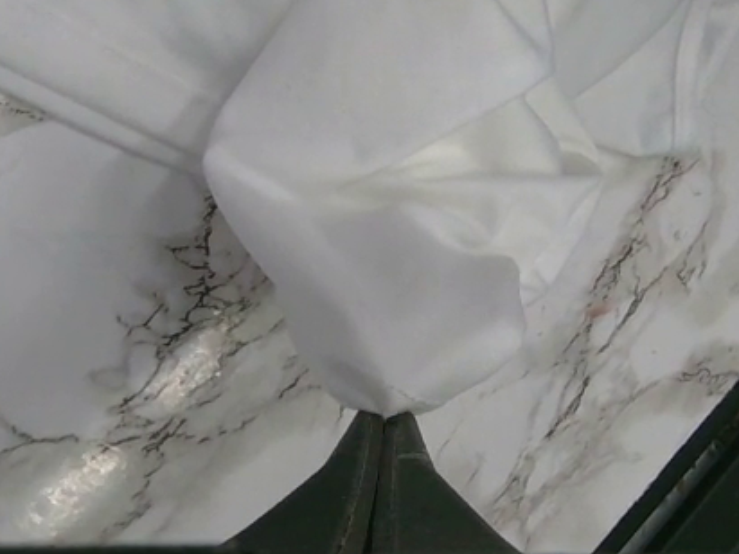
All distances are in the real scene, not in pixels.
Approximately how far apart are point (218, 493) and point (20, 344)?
0.07 m

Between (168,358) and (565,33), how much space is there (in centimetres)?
15.9

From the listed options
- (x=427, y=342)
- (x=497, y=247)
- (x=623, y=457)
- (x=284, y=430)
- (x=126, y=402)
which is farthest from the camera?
(x=623, y=457)

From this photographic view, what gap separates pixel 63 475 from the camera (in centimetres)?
20.5

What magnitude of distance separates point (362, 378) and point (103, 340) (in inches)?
3.37

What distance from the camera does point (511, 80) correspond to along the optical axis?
196 millimetres

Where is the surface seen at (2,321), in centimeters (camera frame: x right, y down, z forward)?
(-9.8, 1.2, 19.3)

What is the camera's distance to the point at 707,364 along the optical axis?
31.1cm

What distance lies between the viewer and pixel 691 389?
30.9 cm

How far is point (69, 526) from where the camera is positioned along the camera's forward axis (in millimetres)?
208

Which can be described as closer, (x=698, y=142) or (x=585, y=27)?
(x=585, y=27)

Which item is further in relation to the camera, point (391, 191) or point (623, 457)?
point (623, 457)

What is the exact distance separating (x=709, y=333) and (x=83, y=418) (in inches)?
10.18

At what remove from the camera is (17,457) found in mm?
199

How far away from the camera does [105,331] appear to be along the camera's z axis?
20.4 cm

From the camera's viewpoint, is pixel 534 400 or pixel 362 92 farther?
pixel 534 400

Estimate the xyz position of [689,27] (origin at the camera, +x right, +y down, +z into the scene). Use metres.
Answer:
(0.115, -0.089, 0.252)

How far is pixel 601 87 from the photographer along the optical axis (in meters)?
0.25

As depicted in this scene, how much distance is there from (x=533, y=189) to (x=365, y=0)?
69 millimetres

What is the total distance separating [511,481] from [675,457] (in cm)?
9.4

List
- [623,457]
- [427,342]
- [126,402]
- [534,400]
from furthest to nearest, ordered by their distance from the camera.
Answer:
[623,457] → [534,400] → [126,402] → [427,342]

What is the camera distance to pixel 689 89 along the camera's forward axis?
0.27 meters

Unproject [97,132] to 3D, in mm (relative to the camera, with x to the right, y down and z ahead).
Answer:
(-72, -38, 196)
